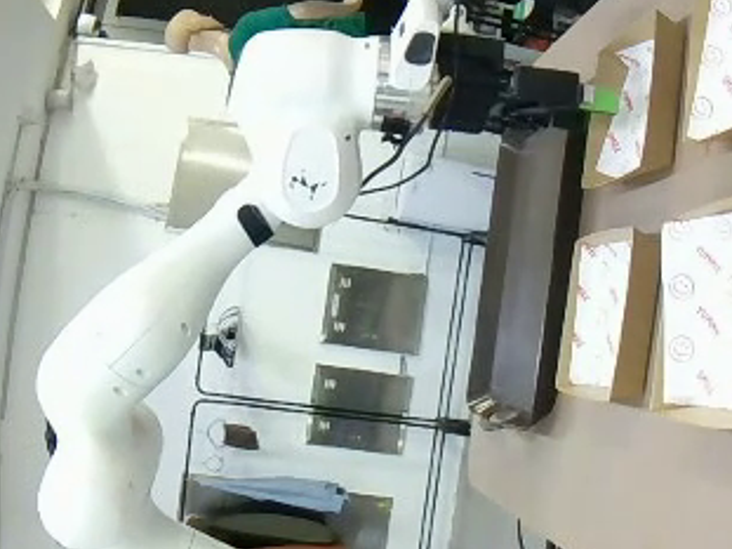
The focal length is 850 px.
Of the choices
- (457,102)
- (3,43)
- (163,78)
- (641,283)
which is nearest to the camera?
(641,283)

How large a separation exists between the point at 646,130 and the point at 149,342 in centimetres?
47.2

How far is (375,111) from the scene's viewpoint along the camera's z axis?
2.470 feet

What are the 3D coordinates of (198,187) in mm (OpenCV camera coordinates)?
(-863, -460, 4377)

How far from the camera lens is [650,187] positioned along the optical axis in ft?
2.32

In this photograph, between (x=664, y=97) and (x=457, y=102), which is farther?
(x=457, y=102)

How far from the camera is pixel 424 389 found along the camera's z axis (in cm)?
431.8

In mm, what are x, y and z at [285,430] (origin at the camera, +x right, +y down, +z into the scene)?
(-403, 763, 4197)

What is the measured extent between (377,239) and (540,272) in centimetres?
348.4

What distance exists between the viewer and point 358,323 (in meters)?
4.34

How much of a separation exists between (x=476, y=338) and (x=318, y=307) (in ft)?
10.37

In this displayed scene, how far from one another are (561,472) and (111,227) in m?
3.81

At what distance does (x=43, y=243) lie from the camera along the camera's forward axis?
4.22m

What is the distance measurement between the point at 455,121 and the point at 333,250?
142.97 inches

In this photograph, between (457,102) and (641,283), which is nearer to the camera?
(641,283)

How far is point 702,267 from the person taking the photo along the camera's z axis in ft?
1.79

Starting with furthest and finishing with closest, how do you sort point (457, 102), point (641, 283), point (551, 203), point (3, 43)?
point (3, 43), point (551, 203), point (457, 102), point (641, 283)

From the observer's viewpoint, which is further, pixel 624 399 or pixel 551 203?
pixel 551 203

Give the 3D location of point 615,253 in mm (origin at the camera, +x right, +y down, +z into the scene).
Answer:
(210, -21, 705)

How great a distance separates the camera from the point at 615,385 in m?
0.67

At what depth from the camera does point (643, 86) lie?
708 millimetres

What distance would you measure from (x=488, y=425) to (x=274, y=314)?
3.30 m

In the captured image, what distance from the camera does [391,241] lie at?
4430mm
